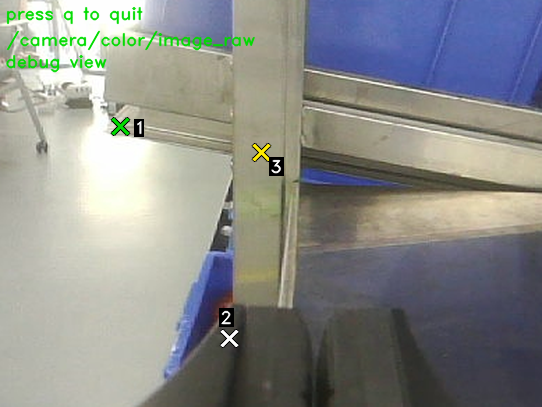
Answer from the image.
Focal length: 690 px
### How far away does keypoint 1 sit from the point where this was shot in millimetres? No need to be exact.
685 mm

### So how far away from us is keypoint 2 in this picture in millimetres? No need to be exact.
105 mm

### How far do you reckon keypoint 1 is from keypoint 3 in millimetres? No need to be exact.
161 mm

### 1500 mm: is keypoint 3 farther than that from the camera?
no

